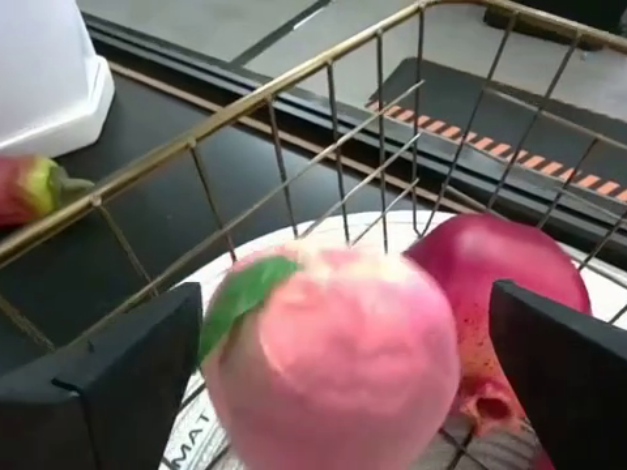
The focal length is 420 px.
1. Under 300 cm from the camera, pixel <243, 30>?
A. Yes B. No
A
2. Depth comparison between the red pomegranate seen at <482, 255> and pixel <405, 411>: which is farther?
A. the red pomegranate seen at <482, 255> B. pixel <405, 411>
A
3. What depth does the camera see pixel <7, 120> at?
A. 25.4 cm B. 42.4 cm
A
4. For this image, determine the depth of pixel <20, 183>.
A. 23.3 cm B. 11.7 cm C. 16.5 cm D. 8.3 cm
A
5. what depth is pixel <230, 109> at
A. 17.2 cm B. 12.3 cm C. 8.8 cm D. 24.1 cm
B
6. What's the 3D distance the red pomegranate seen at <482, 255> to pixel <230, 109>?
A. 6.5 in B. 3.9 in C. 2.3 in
B
